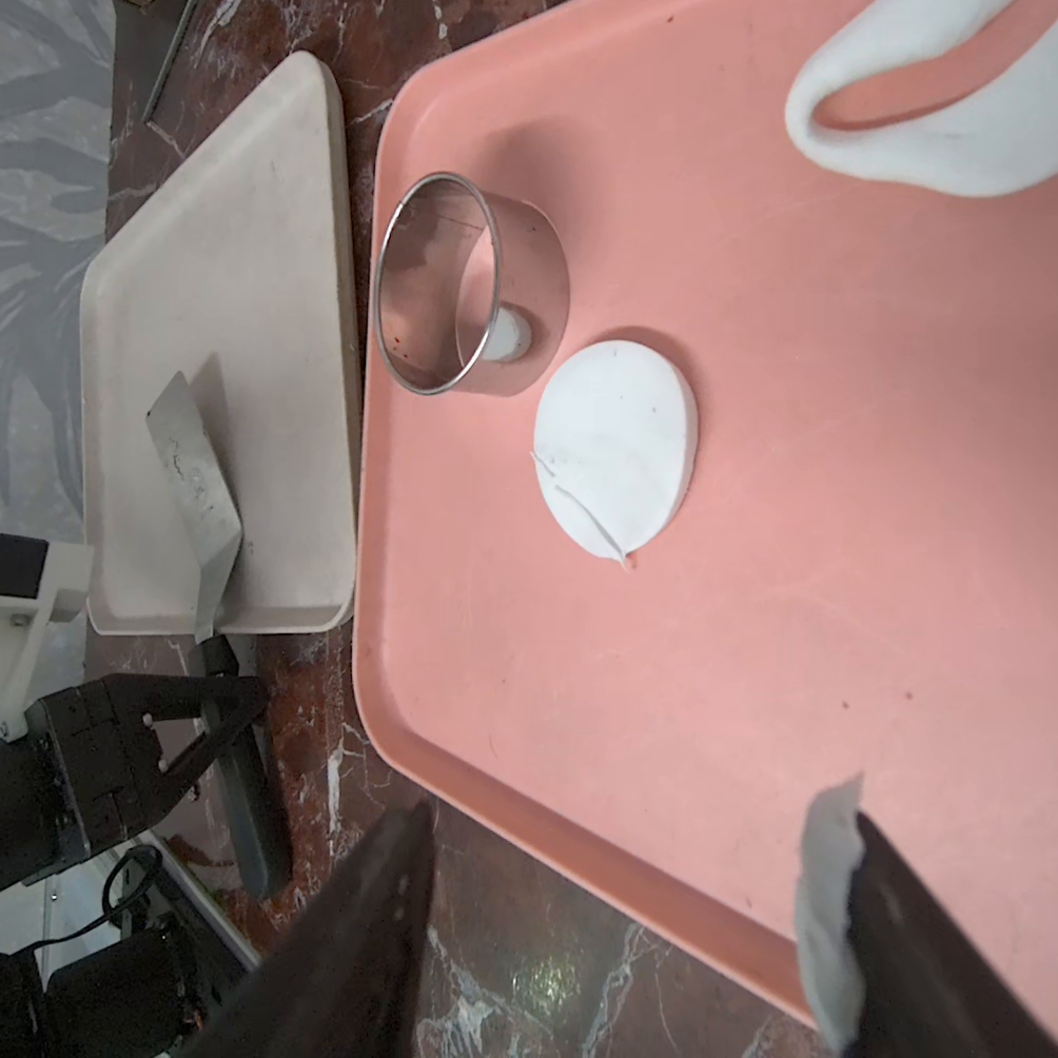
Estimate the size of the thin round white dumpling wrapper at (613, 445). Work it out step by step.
Physical size ≈ 6.7 cm
Edge pixels: (595, 553), (632, 341)
Apparent size = sqrt((632 - 595)^2 + (553 - 341)^2) = 215 px
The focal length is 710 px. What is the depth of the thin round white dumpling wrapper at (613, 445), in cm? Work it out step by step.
Depth = focal length * physical size / apparent size = 710 * 6.7 / 215 = 22.1 cm
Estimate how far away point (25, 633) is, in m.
0.337
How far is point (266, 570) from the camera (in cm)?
39.0
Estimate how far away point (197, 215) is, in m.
0.455
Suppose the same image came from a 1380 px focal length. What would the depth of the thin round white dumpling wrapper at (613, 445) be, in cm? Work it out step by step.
Depth = focal length * physical size / apparent size = 1380 * 6.7 / 215 = 43.0 cm
